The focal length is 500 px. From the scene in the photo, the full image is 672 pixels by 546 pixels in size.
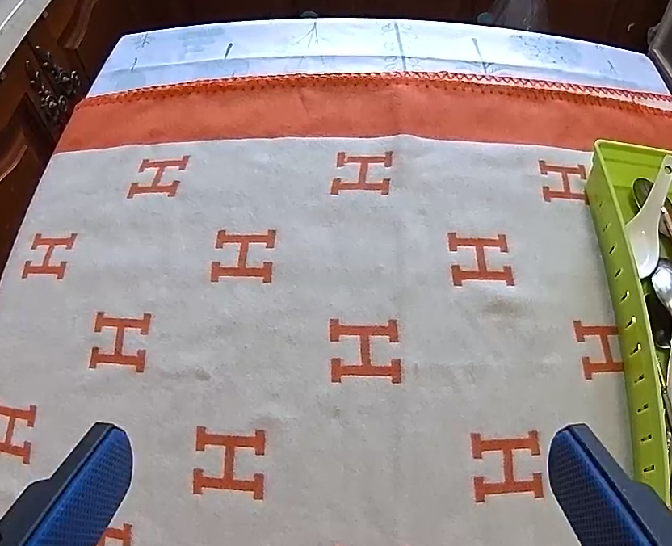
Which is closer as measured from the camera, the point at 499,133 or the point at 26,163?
the point at 499,133

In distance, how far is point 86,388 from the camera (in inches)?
12.28

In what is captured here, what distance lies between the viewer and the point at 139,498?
0.275 metres

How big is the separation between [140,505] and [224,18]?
0.919 metres

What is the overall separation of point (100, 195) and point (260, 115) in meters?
0.160

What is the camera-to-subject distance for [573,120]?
424mm

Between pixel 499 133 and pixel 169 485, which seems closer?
pixel 169 485

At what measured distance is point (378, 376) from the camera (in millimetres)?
312

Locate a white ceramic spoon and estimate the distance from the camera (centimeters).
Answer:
(648, 226), 34.4 centimeters

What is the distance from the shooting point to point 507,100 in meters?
0.436

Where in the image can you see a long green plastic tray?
(606, 226)

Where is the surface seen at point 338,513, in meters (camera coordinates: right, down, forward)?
(0.002, 0.142, 0.271)

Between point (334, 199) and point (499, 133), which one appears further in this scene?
point (499, 133)

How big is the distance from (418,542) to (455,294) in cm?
16.8

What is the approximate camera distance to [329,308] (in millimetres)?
338

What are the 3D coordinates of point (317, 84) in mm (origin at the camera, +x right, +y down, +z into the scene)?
(-18, -180, 450)

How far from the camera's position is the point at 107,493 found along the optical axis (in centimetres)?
9.6

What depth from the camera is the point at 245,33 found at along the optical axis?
511mm

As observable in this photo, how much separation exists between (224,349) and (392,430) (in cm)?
12.2
